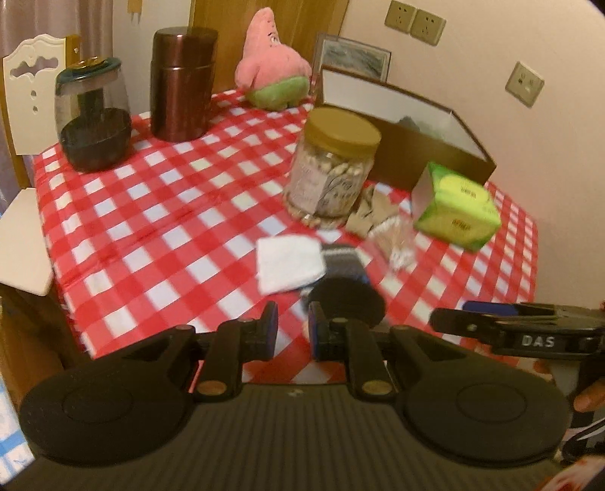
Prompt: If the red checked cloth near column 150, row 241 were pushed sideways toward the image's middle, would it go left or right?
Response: right

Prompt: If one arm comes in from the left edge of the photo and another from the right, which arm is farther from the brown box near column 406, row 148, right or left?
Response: left

